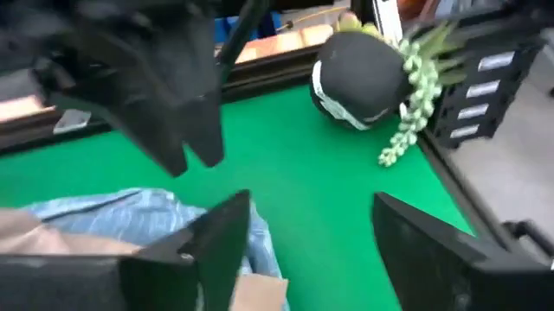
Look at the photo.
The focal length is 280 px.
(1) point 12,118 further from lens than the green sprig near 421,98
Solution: yes
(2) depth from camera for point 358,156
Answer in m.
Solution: 0.290 m
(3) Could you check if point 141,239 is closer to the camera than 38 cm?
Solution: yes
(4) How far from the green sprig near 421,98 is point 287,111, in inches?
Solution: 6.3 in
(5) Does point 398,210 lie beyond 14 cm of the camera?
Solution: no
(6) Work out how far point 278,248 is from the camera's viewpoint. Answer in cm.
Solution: 24.0 cm
